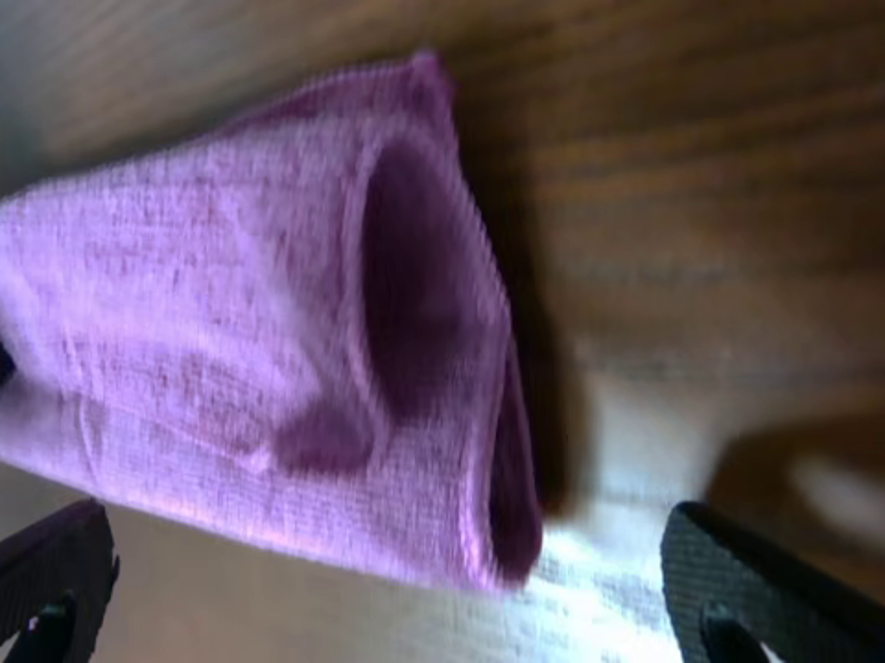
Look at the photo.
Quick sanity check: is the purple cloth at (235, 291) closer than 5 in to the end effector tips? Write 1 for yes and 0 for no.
1

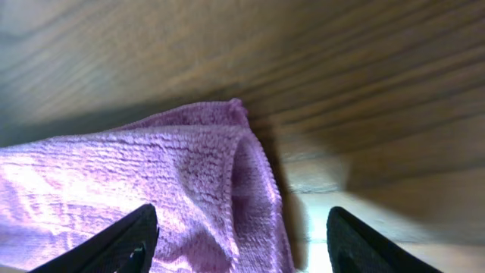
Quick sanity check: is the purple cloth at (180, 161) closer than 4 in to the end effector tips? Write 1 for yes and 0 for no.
1

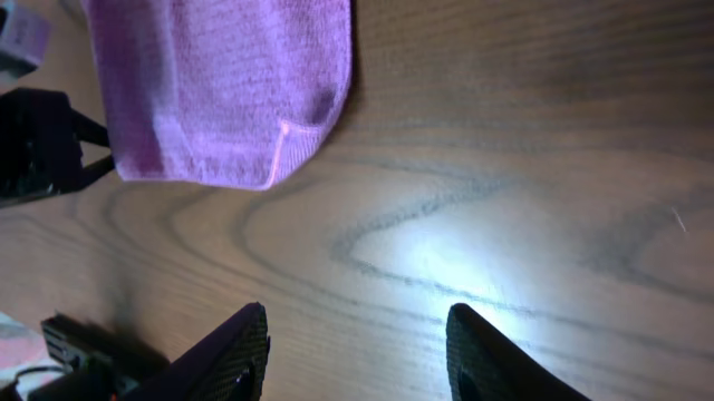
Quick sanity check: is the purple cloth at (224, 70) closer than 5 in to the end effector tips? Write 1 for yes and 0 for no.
0

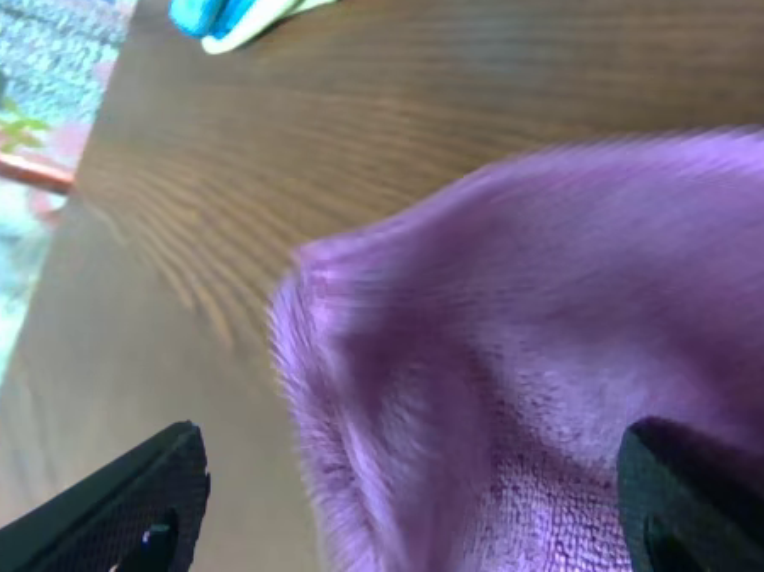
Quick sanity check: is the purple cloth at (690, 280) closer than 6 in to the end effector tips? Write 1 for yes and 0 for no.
1

